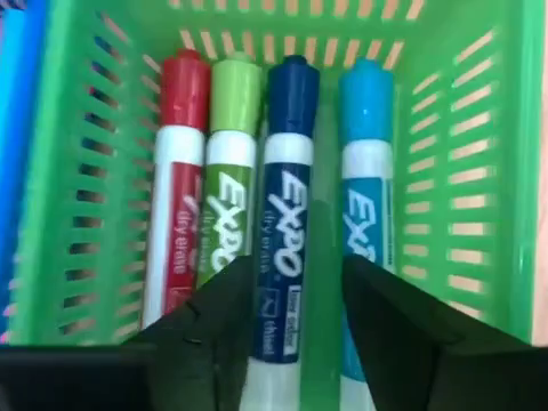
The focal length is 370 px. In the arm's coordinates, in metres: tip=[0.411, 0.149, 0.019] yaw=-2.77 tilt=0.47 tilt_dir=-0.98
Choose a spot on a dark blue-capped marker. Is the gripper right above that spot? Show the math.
Dark blue-capped marker: pixel (285, 195)
Where the gripper would land: (301, 272)
Error right in the image ~ -0.004 m
Error up in the image ~ 0.024 m
Image right, in the arm's axes = (cos(yaw), sin(yaw)) = (cos(-2.77), sin(-2.77)) = (-0.932, -0.363)
Image up, in the arm's axes = (-sin(yaw), cos(yaw)) = (0.363, -0.932)
Move = error right * image right + error up * image up = -0.004 * (-0.932, -0.363) + 0.024 * (0.363, -0.932) = (0.012, -0.021) m
Goal = tip + move = (0.411, 0.149) + (0.012, -0.021) = (0.423, 0.128) m
Distance to move = sqrt(0.012**2 + (-0.021)**2) = 0.024 m
Lined up (within 0.02 m)? 0.024 >= 0.02, so no
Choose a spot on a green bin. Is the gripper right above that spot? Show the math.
Green bin: pixel (472, 171)
Where the gripper would land: (301, 272)
Error right in the image ~ 0.044 m
Error up in the image ~ 0.027 m
Image right, in the arm's axes = (cos(yaw), sin(yaw)) = (cos(-2.77), sin(-2.77)) = (-0.932, -0.363)
Image up, in the arm's axes = (-sin(yaw), cos(yaw)) = (0.363, -0.932)
Move = error right * image right + error up * image up = 0.044 * (-0.932, -0.363) + 0.027 * (0.363, -0.932) = (-0.031, -0.041) m
Goal = tip + move = (0.411, 0.149) + (-0.031, -0.041) = (0.380, 0.108) m
Distance to move = sqrt((-0.031)**2 + (-0.041)**2) = 0.051 m
Lined up (within 0.02 m)? 0.051 >= 0.02, so no
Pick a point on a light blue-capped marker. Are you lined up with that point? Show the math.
Light blue-capped marker: pixel (364, 160)
Where the gripper would land: (301, 272)
Error right in the image ~ 0.020 m
Error up in the image ~ 0.036 m
Image right, in the arm's axes = (cos(yaw), sin(yaw)) = (cos(-2.77), sin(-2.77)) = (-0.932, -0.363)
Image up, in the arm's axes = (-sin(yaw), cos(yaw)) = (0.363, -0.932)
Move = error right * image right + error up * image up = 0.020 * (-0.932, -0.363) + 0.036 * (0.363, -0.932) = (-0.006, -0.041) m
Goal = tip + move = (0.411, 0.149) + (-0.006, -0.041) = (0.405, 0.108) m
Distance to move = sqrt((-0.006)**2 + (-0.041)**2) = 0.041 m
Lined up (within 0.02 m)? 0.041 >= 0.02, so no
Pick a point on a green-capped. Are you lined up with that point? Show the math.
Green-capped: pixel (232, 160)
Where the gripper would land: (301, 272)
Error right in the image ~ -0.022 m
Error up in the image ~ 0.037 m
Image right, in the arm's axes = (cos(yaw), sin(yaw)) = (cos(-2.77), sin(-2.77)) = (-0.932, -0.363)
Image up, in the arm's axes = (-sin(yaw), cos(yaw)) = (0.363, -0.932)
Move = error right * image right + error up * image up = -0.022 * (-0.932, -0.363) + 0.037 * (0.363, -0.932) = (0.034, -0.026) m
Goal = tip + move = (0.411, 0.149) + (0.034, -0.026) = (0.445, 0.123) m
Distance to move = sqrt(0.034**2 + (-0.026)**2) = 0.043 m
Lined up (within 0.02 m)? 0.043 >= 0.02, so no
